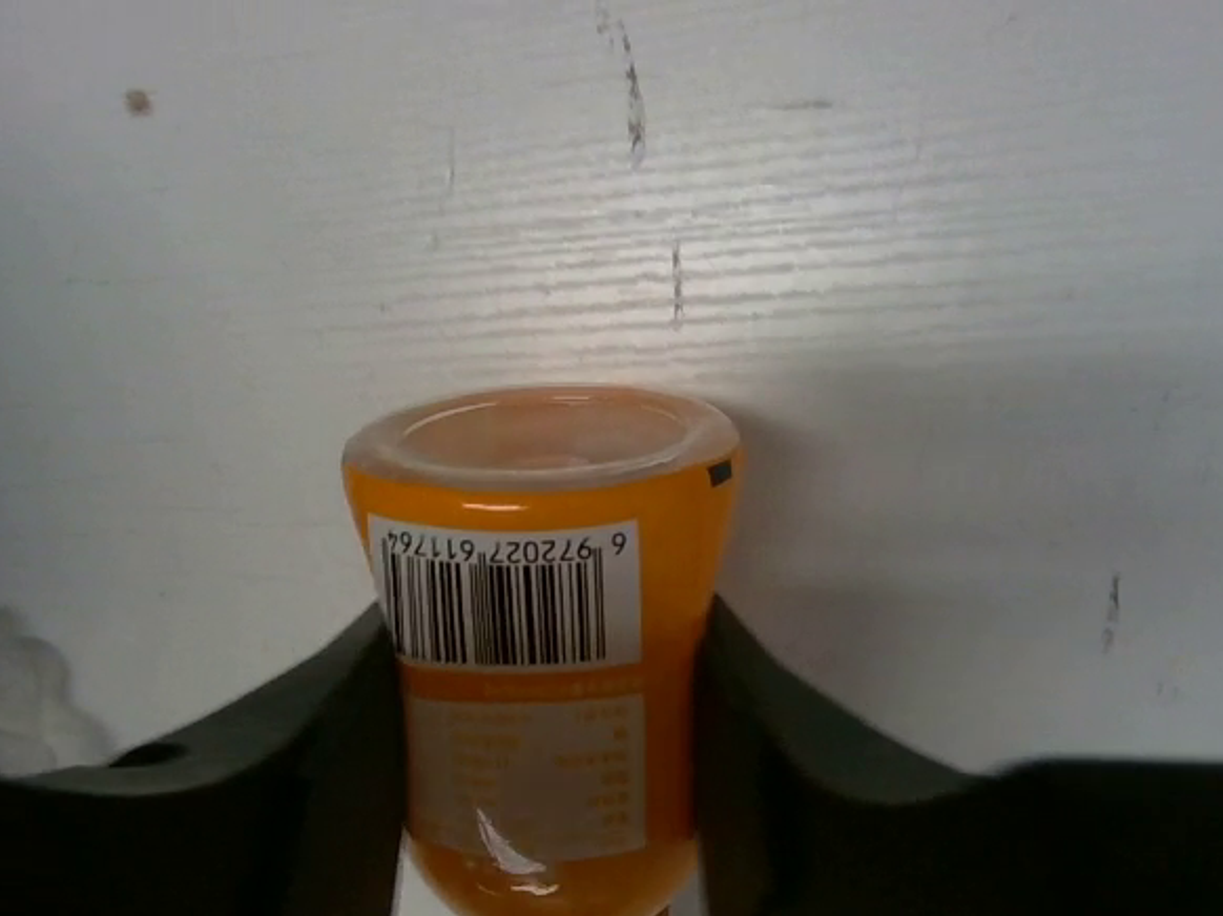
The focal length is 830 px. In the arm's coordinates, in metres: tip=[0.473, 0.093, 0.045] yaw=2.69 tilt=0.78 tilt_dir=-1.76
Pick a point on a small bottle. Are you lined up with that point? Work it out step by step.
Small bottle: pixel (543, 526)
Spot straight below the gripper: (562, 608)
Offset right in the picture ~ 0.009 m, after correcting for the viewing angle (in raw pixels, the point is left of the landing spot)
Offset up in the picture ~ 0.022 m
Picture right, in the arm's axes = (cos(yaw), sin(yaw)) = (cos(2.69), sin(2.69)) = (-0.900, 0.436)
Picture up, in the arm's axes = (-sin(yaw), cos(yaw)) = (-0.436, -0.900)
Move = offset right * picture right + offset up * picture up = 0.009 * (-0.900, 0.436) + 0.022 * (-0.436, -0.900) = (-0.018, -0.016) m
Target = tip + move = (0.473, 0.093) + (-0.018, -0.016) = (0.455, 0.077) m
Distance to move = sqrt((-0.018)**2 + (-0.016)**2) = 0.024 m
Lined up (within 0.02 m)? 0.024 >= 0.02, so no
